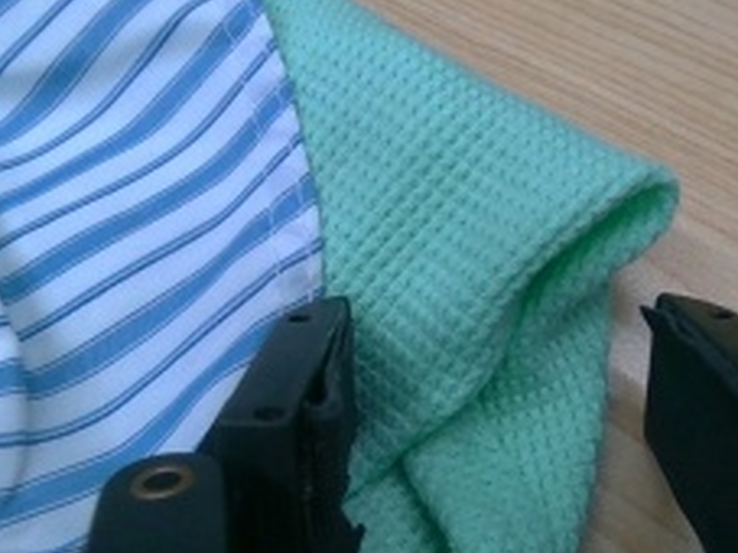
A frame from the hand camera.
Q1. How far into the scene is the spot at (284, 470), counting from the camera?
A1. about 7 centimetres

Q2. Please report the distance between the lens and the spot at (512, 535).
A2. about 9 centimetres

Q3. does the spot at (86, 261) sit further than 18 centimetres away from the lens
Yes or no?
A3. no

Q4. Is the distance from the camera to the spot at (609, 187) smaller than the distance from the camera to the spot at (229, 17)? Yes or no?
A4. yes

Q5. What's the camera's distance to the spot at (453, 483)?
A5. about 10 centimetres

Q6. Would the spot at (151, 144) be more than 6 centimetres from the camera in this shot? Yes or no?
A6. yes

